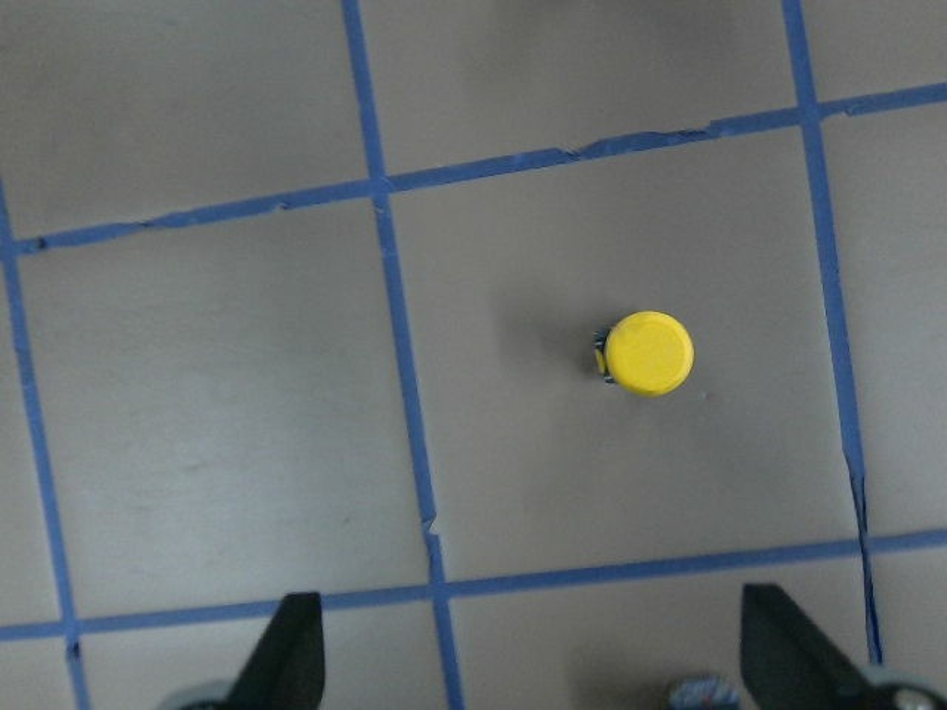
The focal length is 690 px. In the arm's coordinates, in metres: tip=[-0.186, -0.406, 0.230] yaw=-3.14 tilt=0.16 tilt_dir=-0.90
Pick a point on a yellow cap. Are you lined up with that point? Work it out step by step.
Yellow cap: pixel (648, 348)
Spot straight below the gripper: (541, 460)
Gap right in the picture ≈ 0.050 m
Gap up in the picture ≈ 0.061 m
Picture right, in the arm's axes = (cos(yaw), sin(yaw)) = (cos(-3.14), sin(-3.14)) = (-1.000, -0.002)
Picture up, in the arm's axes = (-sin(yaw), cos(yaw)) = (0.002, -1.000)
Move = gap right · picture right + gap up · picture up = 0.050 · (-1.000, -0.002) + 0.061 · (0.002, -1.000) = (-0.050, -0.061) m
New position = tip + move = (-0.186, -0.406) + (-0.050, -0.061) = (-0.236, -0.467) m
Distance to move = √((-0.050)² + (-0.061)²) = 0.079 m
Lined up (within 0.02 m)? 0.079 ≥ 0.02, so no
